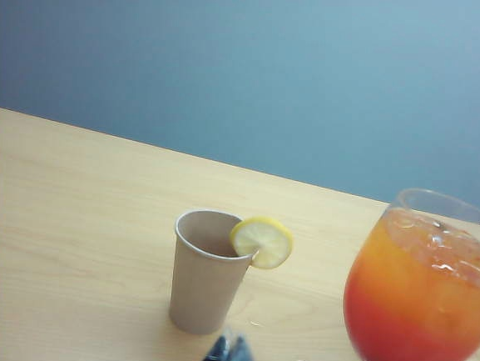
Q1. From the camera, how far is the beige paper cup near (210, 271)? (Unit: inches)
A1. Around 11.8 inches.

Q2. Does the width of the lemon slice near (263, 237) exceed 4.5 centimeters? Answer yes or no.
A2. No

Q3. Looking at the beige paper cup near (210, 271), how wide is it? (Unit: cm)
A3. Around 6.0 centimeters, I'd say.

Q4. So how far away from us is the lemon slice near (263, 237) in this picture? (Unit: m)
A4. It's roughly 0.313 meters from the lens.

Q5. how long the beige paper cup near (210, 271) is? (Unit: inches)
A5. Roughly 4.3 inches.

